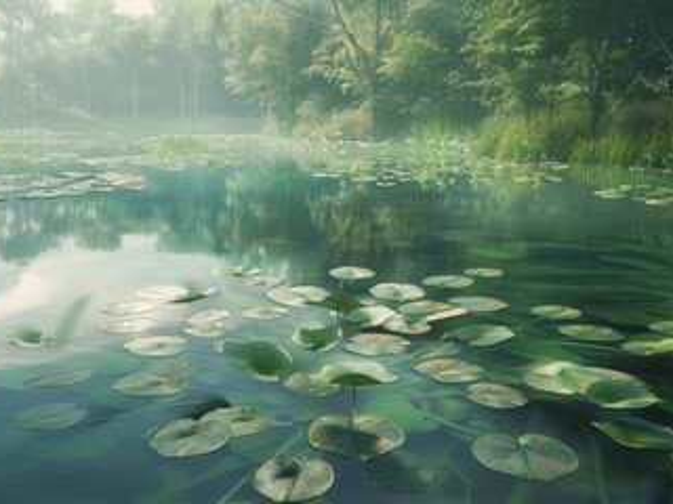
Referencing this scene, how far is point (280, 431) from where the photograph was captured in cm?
160

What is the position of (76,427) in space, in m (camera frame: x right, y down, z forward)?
(-0.69, 0.46, 1.62)

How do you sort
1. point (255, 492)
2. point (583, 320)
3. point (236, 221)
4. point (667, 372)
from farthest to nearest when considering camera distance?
point (236, 221)
point (583, 320)
point (667, 372)
point (255, 492)

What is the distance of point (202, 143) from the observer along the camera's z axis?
18761 mm

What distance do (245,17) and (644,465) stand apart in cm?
3216

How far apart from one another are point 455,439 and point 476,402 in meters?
0.23

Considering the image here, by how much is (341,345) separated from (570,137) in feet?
41.6

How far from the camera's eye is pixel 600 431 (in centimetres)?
164

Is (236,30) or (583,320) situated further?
(236,30)

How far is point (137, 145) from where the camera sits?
20.5 meters

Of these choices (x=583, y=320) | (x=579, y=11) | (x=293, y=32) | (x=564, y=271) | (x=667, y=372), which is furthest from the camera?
(x=293, y=32)

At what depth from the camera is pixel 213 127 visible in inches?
1707

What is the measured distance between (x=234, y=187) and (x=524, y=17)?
8.98m

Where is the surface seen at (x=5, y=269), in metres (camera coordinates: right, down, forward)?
(-1.91, 0.10, 3.49)

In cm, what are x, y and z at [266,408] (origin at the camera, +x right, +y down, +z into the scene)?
(-20, 44, 175)

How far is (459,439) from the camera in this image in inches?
62.6

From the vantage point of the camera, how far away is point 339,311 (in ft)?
7.93

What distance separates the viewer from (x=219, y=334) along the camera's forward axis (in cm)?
237

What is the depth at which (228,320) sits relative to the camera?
257 cm

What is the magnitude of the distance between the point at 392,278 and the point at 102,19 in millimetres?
63158

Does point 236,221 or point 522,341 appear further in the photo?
point 236,221

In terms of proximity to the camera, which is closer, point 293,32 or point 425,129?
point 425,129

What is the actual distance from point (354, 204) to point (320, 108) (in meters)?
25.3
